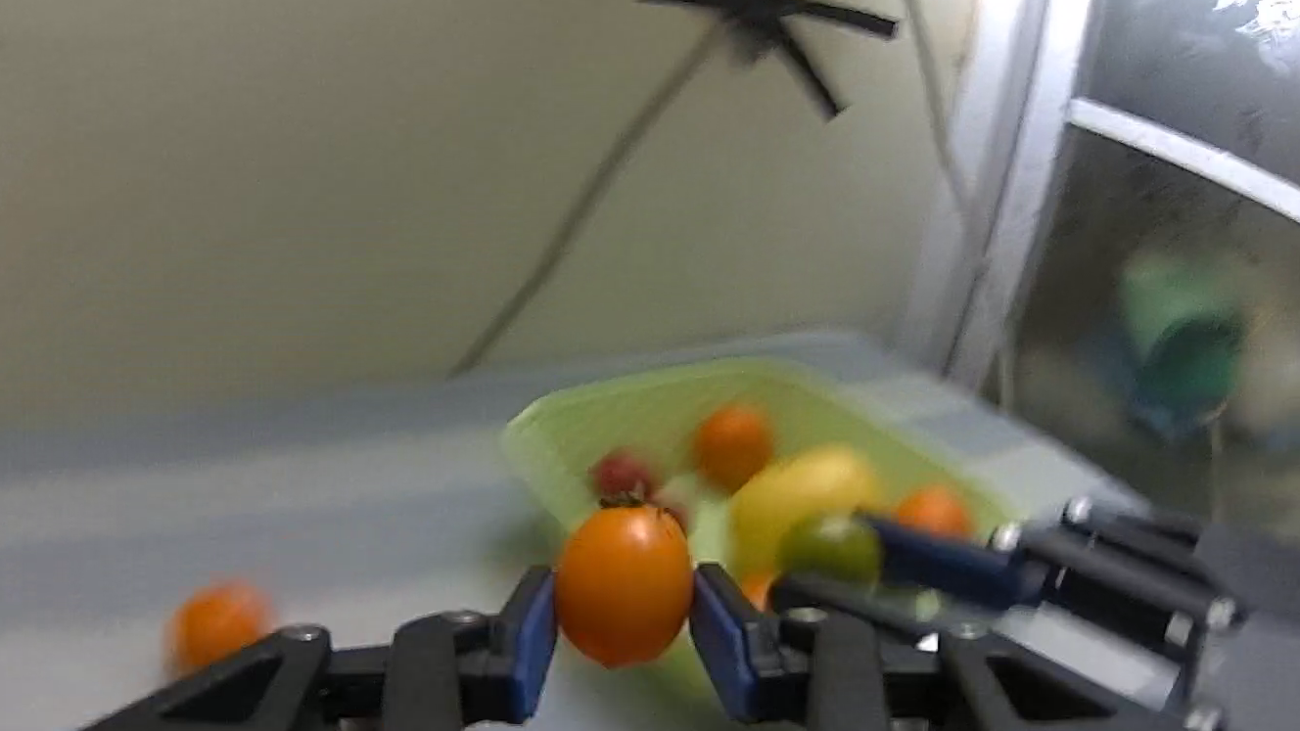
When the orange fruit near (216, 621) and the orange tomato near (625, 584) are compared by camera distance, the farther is the orange fruit.
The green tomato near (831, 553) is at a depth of 18.4 centimeters.
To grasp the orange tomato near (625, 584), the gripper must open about 2.7 centimeters.
